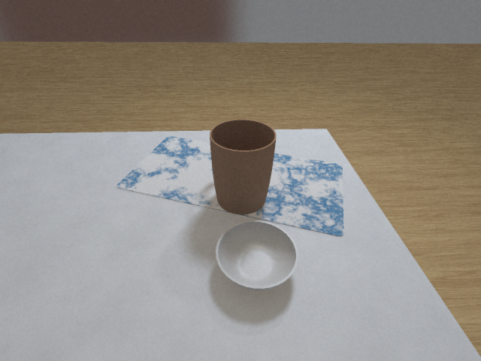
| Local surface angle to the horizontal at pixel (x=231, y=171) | 89 deg |
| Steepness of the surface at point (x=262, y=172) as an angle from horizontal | 88 deg |
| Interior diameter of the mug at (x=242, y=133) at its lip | 9.3cm |
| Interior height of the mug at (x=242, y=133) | 12.0cm |
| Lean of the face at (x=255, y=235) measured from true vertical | 43 deg |
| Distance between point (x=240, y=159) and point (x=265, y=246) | 12.8cm |
